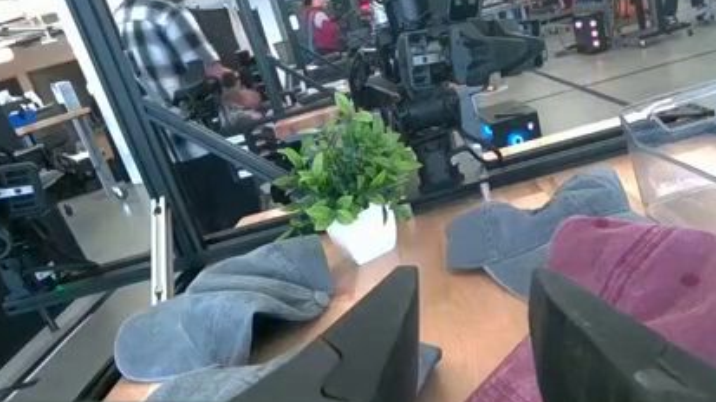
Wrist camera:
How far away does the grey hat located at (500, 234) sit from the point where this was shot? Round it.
Looking through the camera, the grey hat located at (500, 234) is about 52 centimeters away.
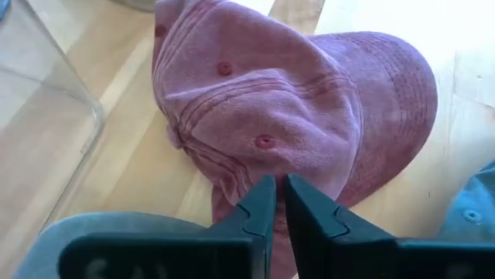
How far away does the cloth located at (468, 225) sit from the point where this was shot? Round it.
Looking through the camera, the cloth located at (468, 225) is about 14 centimeters away.
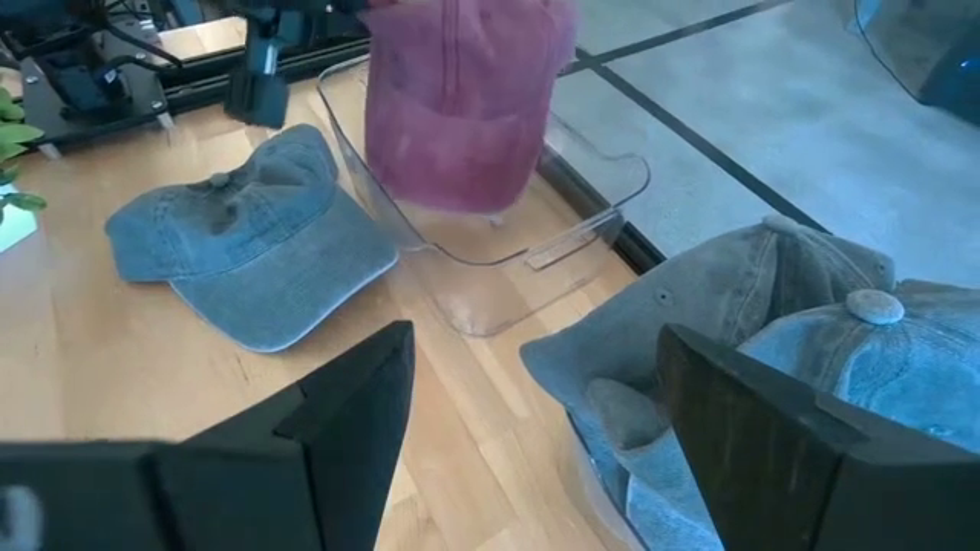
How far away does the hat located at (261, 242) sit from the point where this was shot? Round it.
Looking through the camera, the hat located at (261, 242) is about 38 centimeters away.
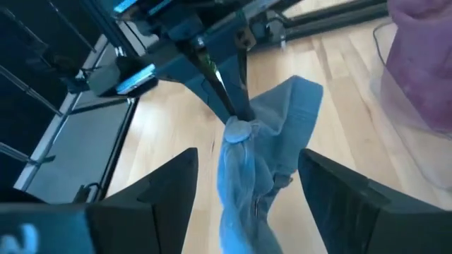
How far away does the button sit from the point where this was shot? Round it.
Looking through the camera, the button is about 16 centimeters away.
